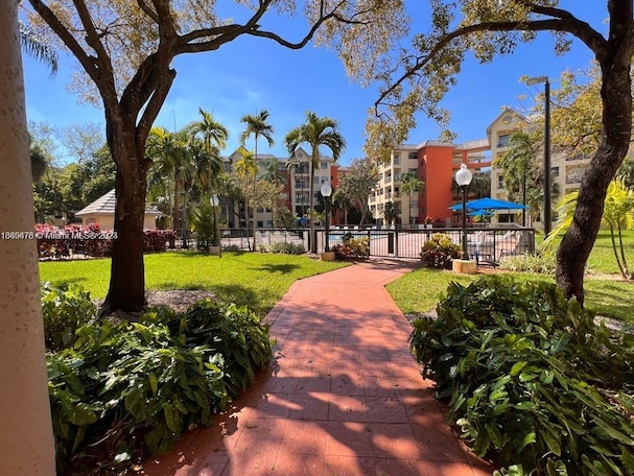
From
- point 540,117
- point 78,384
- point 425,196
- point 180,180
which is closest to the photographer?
point 78,384

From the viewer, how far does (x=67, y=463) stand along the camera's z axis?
185 centimetres

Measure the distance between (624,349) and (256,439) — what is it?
2619 mm

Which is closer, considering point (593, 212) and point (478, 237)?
point (593, 212)

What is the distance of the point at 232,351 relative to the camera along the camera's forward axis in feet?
9.21

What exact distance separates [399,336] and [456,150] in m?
45.2

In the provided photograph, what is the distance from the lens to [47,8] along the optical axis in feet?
14.4

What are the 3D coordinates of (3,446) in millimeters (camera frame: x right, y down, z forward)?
(-1006, 669, 1071)

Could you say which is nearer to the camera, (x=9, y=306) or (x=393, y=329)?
(x=9, y=306)

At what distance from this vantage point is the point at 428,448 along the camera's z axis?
6.58 feet

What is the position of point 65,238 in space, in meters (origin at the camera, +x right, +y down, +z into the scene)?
(-10.21, 0.02, 13.46)

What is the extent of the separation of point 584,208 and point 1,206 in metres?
4.77

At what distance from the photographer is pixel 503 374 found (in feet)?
6.62

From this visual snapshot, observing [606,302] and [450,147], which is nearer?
[606,302]

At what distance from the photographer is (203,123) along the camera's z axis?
1529cm

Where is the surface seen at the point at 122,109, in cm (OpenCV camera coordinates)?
(-277, -184, 471)

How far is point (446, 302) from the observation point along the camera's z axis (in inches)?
126

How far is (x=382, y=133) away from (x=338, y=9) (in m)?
2.46

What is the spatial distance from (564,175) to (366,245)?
1067 inches

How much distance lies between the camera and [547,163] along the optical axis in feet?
26.3

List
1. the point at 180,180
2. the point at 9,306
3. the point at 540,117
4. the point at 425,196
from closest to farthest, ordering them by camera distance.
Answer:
1. the point at 9,306
2. the point at 540,117
3. the point at 180,180
4. the point at 425,196

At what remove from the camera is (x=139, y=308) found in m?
4.99

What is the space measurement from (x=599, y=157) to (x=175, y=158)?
19658 millimetres
